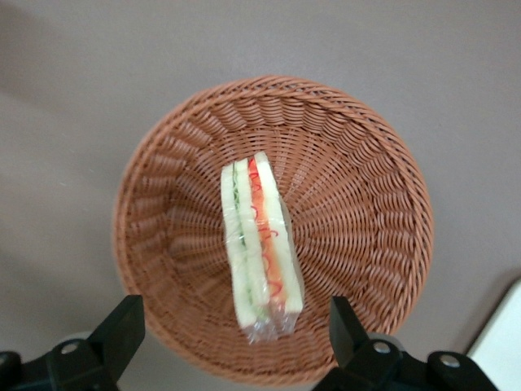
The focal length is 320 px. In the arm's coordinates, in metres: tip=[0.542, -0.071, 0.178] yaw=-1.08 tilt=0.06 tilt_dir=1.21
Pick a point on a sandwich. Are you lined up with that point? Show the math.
Sandwich: pixel (256, 245)
Spot straight below the gripper: (249, 257)
Error right in the image ≈ 0.006 m
Error up in the image ≈ 0.008 m
Image right, in the arm's axes = (cos(yaw), sin(yaw)) = (cos(-1.08), sin(-1.08)) = (0.471, -0.882)
Image up, in the arm's axes = (-sin(yaw), cos(yaw)) = (0.882, 0.471)
Move = error right × image right + error up × image up = 0.006 × (0.471, -0.882) + 0.008 × (0.882, 0.471) = (0.010, -0.002) m
Goal = tip + move = (0.542, -0.071) + (0.010, -0.002) = (0.552, -0.073) m
Distance to move = √(0.010² + (-0.002)²) = 0.010 m
Lined up (within 0.02 m)? 0.010 < 0.02, so yes
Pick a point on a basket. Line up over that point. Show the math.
Basket: pixel (366, 221)
Spot straight below the gripper: (249, 257)
Error right in the image ≈ 0.113 m
Error up in the image ≈ 0.011 m
Image right, in the arm's axes = (cos(yaw), sin(yaw)) = (cos(-1.08), sin(-1.08)) = (0.471, -0.882)
Image up, in the arm's axes = (-sin(yaw), cos(yaw)) = (0.882, 0.471)
Move = error right × image right + error up × image up = 0.113 × (0.471, -0.882) + 0.011 × (0.882, 0.471) = (0.063, -0.094) m
Goal = tip + move = (0.542, -0.071) + (0.063, -0.094) = (0.605, -0.165) m
Distance to move = √(0.063² + (-0.094)²) = 0.113 m
Lined up before the move (within 0.02 m)? 0.113 ≥ 0.02, so no
